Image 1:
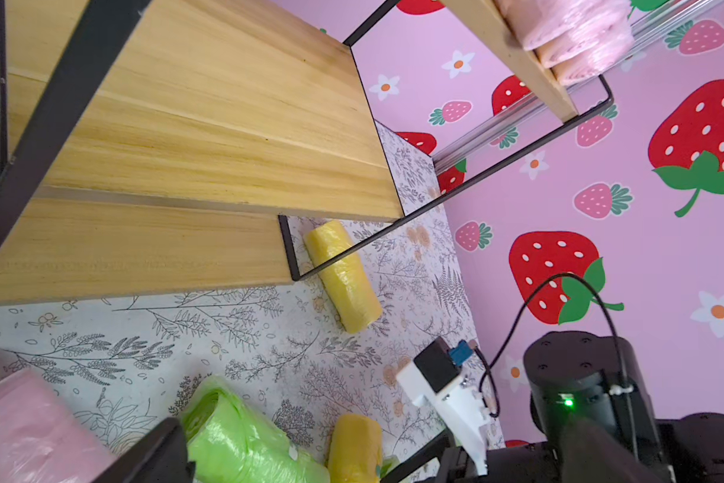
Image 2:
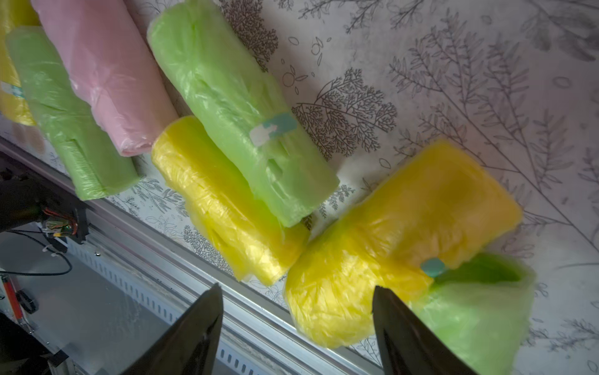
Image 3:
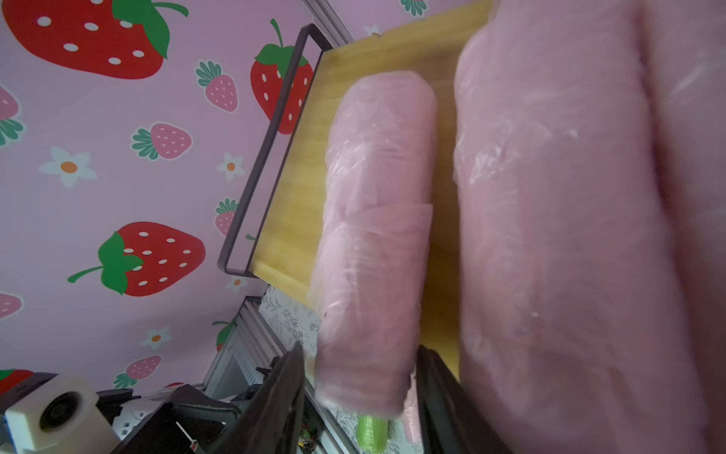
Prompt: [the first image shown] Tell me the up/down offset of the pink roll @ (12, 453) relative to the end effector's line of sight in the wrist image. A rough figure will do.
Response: Down: 5 inches.

